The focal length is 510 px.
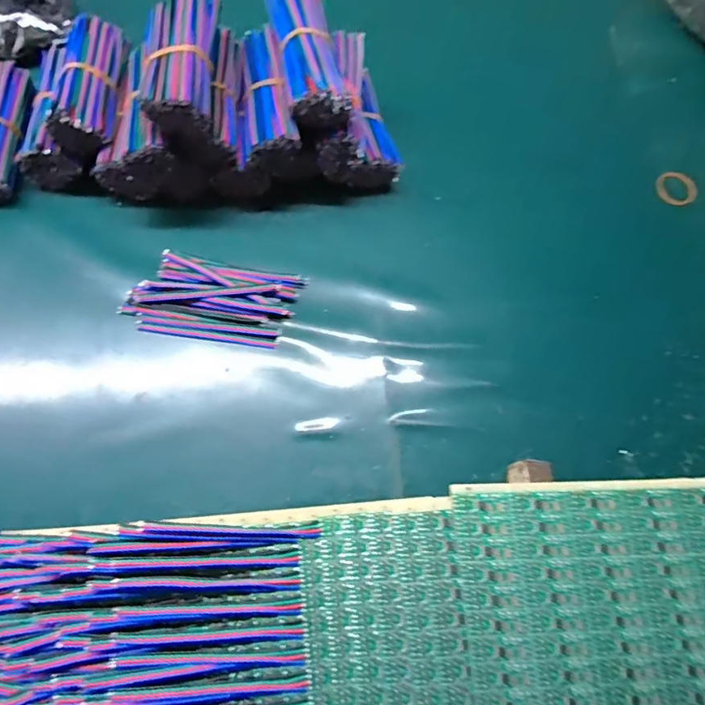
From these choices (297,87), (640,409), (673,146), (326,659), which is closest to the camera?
(326,659)

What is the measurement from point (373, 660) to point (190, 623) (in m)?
0.10

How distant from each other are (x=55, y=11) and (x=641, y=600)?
1.980ft

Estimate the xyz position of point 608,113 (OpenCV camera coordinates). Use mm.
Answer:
(319, -298, 664)

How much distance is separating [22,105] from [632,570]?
0.51 m

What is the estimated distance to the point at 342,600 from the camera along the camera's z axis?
0.27 metres

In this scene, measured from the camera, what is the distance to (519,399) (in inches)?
14.68

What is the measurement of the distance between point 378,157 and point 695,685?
37.5 centimetres

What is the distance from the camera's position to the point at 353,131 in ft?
1.19

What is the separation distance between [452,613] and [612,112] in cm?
64.2

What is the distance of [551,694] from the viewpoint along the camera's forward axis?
10.12 inches

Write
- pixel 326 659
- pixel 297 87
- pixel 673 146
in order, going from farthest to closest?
pixel 673 146 > pixel 297 87 > pixel 326 659

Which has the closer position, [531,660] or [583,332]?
[531,660]

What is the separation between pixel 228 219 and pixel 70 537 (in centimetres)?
24.8

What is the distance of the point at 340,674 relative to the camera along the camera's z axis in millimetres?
257

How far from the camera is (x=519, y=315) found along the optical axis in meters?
0.40

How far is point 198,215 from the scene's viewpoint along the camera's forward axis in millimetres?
391

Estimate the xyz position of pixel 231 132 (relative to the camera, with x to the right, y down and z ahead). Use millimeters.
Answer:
(-86, -154, 356)

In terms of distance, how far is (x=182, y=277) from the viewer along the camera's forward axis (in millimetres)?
361

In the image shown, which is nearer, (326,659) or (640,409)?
(326,659)

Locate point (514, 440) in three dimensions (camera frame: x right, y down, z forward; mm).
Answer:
(113, 62, 361)

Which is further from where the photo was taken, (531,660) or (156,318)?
(156,318)

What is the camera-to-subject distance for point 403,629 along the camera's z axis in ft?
0.87
